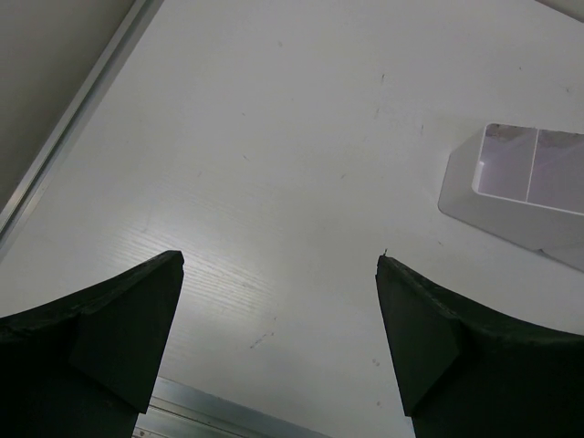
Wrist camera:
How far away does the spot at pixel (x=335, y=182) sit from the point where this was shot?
0.426 m

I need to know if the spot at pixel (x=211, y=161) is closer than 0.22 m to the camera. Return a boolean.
False

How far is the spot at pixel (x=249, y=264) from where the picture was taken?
0.385 m

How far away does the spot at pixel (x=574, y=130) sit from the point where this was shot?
0.512 m

